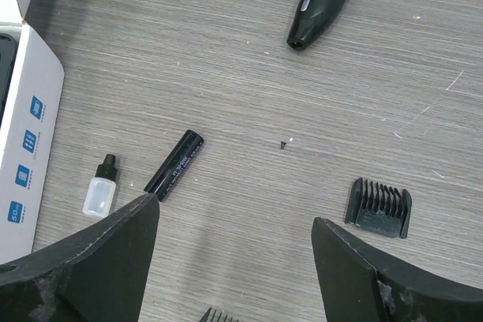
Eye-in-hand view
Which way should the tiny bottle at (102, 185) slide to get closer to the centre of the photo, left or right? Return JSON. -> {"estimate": "right"}
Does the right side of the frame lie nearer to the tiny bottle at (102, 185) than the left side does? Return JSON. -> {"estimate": "no"}
